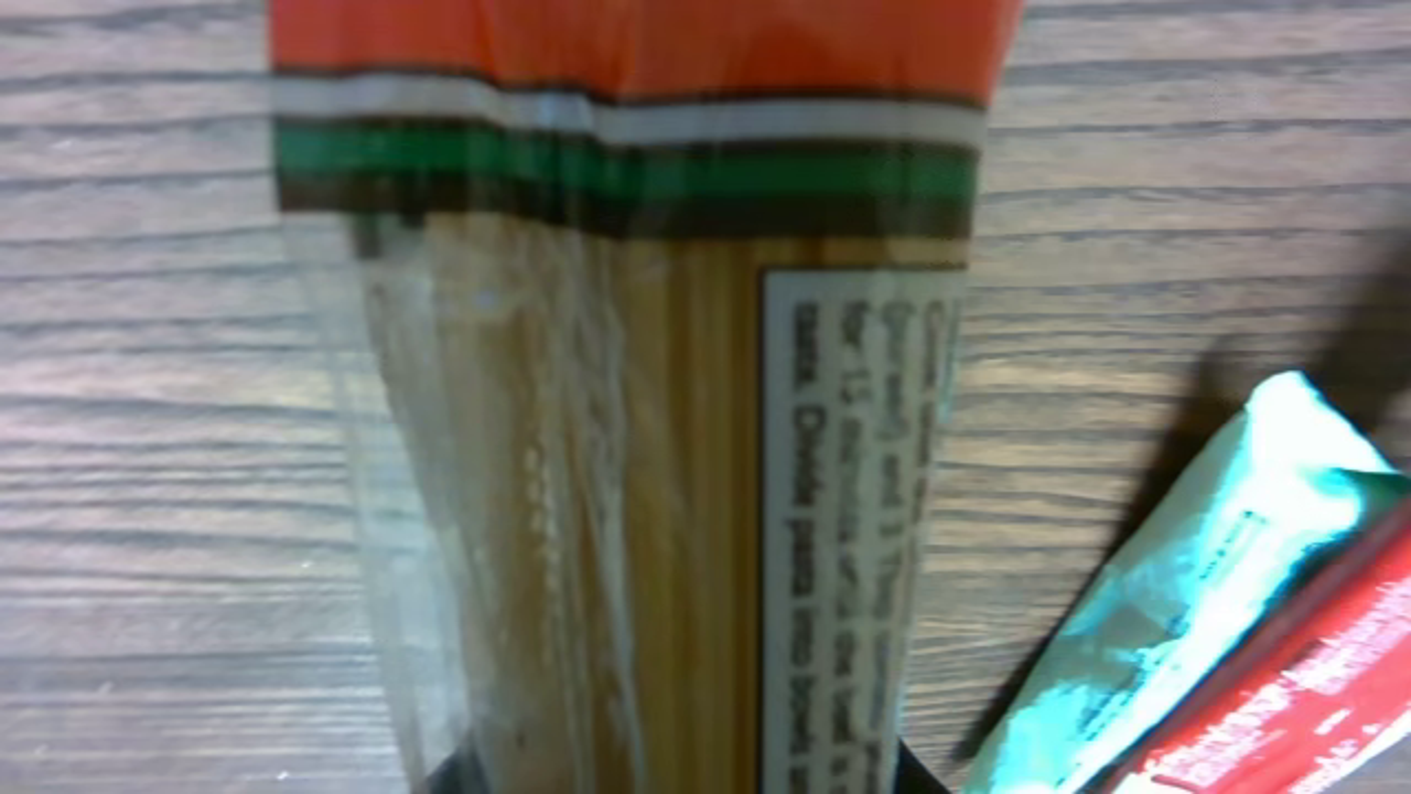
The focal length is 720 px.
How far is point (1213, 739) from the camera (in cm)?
13.9
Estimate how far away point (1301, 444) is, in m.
0.119
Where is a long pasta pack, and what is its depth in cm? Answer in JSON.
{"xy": [629, 195], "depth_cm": 11.4}
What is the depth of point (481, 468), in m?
0.136
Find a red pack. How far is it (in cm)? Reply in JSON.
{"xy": [1301, 709], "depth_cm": 13.3}
